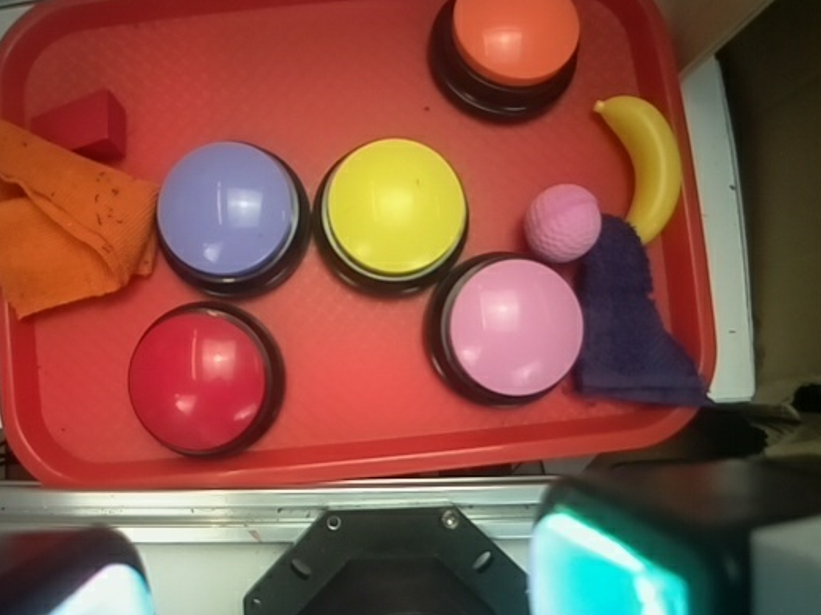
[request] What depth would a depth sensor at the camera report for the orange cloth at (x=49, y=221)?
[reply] About 11 in.
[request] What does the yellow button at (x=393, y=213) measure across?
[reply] The yellow button at (x=393, y=213): about 3 in.
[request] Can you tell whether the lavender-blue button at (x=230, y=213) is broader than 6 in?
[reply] no
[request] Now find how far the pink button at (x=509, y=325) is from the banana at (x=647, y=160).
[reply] Approximately 5 in.
